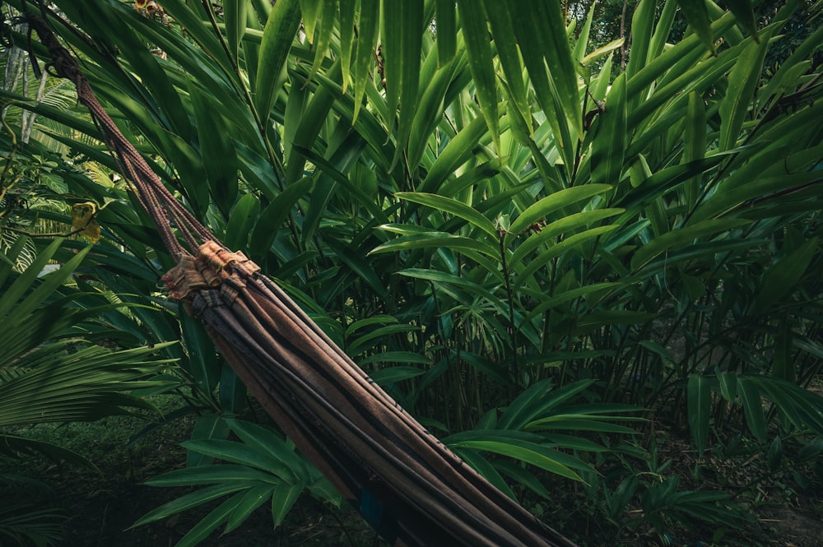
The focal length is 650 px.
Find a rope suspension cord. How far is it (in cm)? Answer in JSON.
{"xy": [129, 157], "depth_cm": 113.9}
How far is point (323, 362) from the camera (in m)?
1.031
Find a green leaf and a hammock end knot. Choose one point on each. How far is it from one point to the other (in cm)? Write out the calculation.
Green leaf: at (215, 147), depth ≈ 151.6 cm
Hammock end knot: at (206, 270), depth ≈ 107.1 cm
Difference across the image ≈ 31.3 cm
Depth difference = 151.6 - 107.1 = 44.5 cm
Distance = √(difference across the image² + depth difference²) = √(31.3² + 44.5²) = 54.4 cm
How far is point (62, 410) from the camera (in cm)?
144.4
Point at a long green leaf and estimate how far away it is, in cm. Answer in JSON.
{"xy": [741, 92], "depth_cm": 156.1}
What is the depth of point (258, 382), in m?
1.071
